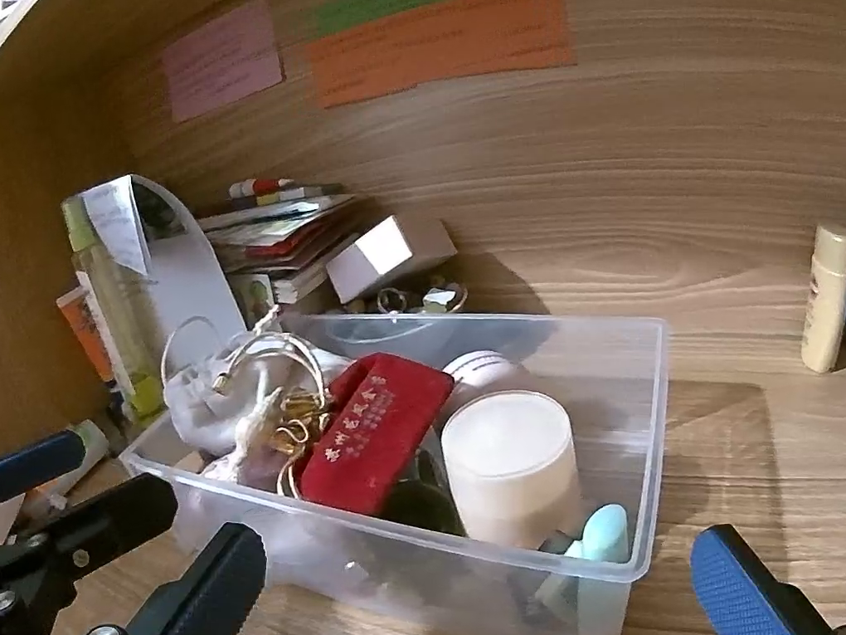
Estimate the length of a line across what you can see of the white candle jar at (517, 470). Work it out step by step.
Physical span: about 5.0 cm
Endpoints: (448, 481), (575, 462)
Apparent span = sqrt((575 - 448)^2 + (481 - 462)^2) = 128 px
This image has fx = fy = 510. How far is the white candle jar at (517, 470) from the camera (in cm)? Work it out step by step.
Distance = focal length * physical span / apparent span = 510 * 5.0 / 128 = 19.9 cm
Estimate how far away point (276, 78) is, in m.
0.354
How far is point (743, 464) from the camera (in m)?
0.256
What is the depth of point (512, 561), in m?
0.149
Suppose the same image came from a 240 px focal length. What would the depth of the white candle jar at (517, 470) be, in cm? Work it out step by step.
Distance = focal length * physical span / apparent span = 240 * 5.0 / 128 = 9.4 cm
